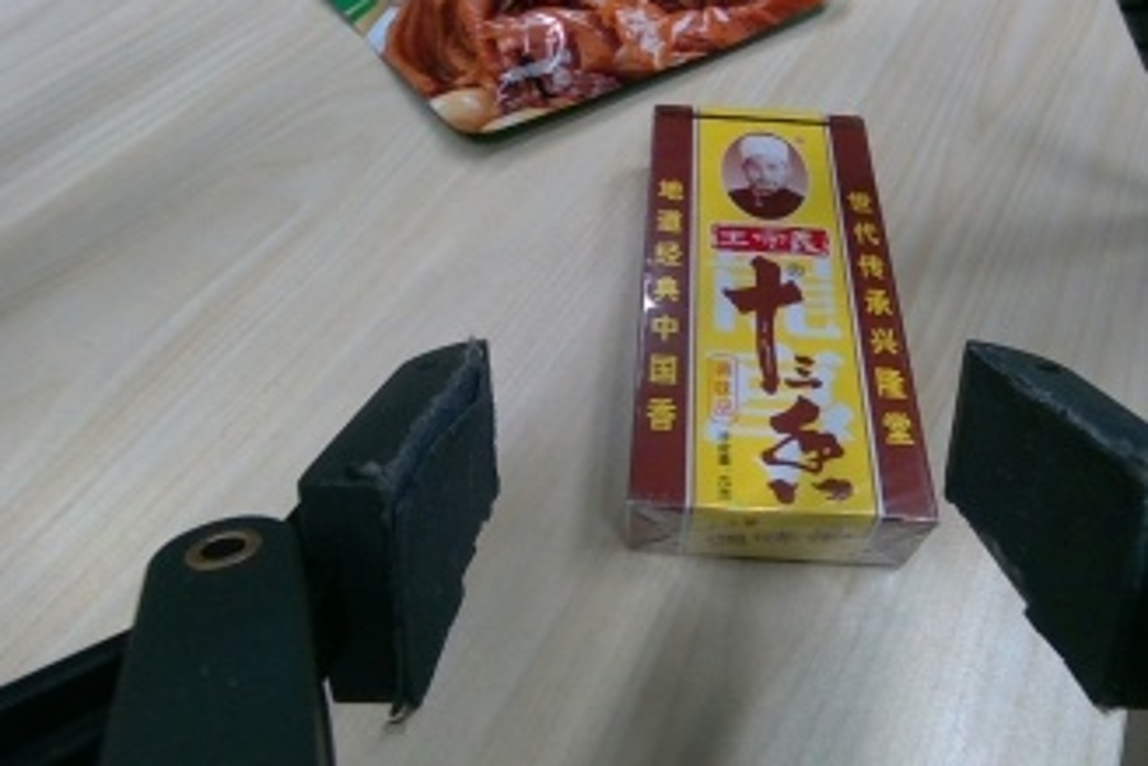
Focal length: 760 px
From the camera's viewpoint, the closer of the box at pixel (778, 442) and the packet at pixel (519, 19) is the box.
